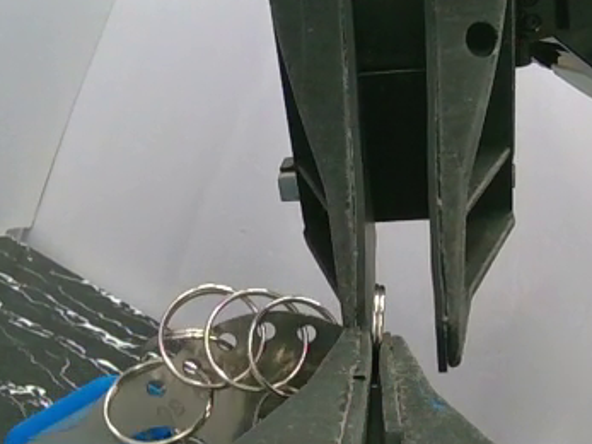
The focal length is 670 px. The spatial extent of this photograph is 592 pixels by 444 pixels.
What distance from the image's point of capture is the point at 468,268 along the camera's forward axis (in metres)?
0.180

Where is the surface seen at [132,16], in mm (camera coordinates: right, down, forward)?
(-209, -266, 919)

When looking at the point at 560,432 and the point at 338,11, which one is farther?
the point at 560,432

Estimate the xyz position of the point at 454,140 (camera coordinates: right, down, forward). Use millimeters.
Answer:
(39, -20, 162)

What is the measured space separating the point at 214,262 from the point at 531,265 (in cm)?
40.1

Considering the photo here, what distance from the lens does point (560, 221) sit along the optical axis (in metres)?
0.731

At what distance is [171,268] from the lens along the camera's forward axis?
909 mm

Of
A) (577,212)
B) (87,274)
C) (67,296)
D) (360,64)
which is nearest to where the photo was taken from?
(360,64)

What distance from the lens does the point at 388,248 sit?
2.636ft

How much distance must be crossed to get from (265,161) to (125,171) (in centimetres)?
20.3

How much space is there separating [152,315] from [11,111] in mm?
305

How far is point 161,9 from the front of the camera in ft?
2.961

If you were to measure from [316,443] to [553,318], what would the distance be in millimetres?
724

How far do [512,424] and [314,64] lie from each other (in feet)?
2.300

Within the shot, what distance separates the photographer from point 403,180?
0.216m

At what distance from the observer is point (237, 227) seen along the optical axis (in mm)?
872

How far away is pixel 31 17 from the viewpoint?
0.833 metres

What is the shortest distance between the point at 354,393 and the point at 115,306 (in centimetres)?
81.3

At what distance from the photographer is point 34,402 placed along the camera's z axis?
0.622 m

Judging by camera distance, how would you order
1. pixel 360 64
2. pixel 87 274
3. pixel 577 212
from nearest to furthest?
pixel 360 64 < pixel 577 212 < pixel 87 274

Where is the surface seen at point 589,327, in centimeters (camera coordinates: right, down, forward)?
(33.6, 12.0, 72.5)

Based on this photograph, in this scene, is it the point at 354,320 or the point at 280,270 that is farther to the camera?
the point at 280,270

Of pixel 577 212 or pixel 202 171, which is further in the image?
pixel 202 171
